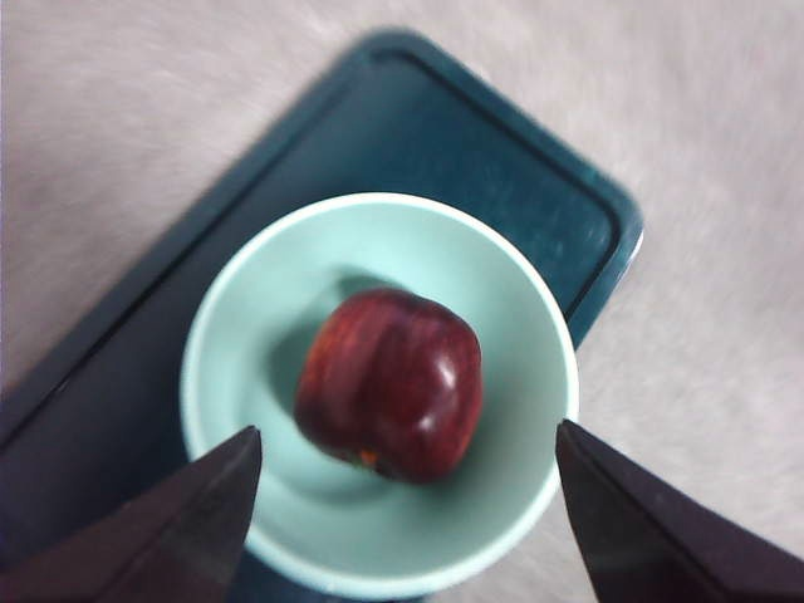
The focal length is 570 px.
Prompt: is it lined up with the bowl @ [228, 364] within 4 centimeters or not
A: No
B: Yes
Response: A: No

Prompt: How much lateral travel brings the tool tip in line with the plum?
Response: 0.8 centimeters left.

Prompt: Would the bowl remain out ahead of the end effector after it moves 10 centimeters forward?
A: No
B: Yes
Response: A: No

